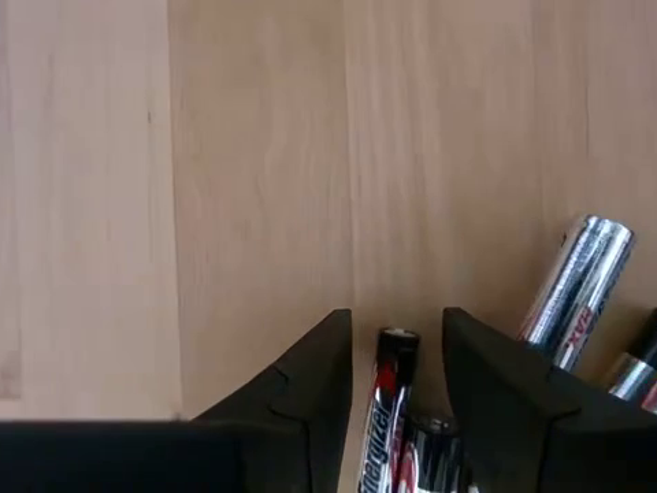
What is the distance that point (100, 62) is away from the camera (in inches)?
4.74

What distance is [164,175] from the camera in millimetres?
117

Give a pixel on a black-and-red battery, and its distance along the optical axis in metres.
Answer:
(394, 397), 0.101 metres

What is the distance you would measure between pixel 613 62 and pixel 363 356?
9.1cm

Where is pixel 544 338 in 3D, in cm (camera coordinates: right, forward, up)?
(4.7, 9.2, -2.0)

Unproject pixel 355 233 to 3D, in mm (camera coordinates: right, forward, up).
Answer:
(7, 108, 3)

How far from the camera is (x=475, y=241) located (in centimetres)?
10.3

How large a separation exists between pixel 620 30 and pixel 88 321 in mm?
150

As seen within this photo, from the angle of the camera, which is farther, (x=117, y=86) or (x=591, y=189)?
(x=117, y=86)

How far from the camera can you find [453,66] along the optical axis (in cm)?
10.4

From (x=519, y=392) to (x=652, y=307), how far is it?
5.4cm

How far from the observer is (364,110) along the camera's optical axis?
10.8cm

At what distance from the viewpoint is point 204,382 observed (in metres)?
0.116

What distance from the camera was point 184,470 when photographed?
3.6 centimetres

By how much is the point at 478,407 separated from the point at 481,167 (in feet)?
0.177

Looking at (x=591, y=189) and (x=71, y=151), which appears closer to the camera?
(x=591, y=189)

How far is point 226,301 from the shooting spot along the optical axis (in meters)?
0.114
